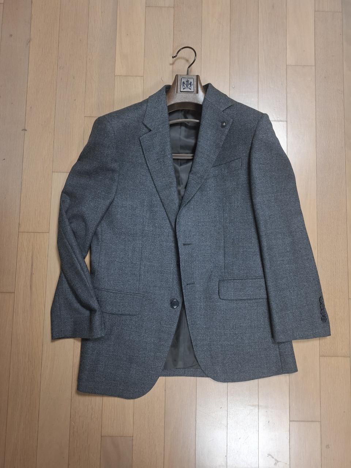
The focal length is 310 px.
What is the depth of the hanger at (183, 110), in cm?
76.6
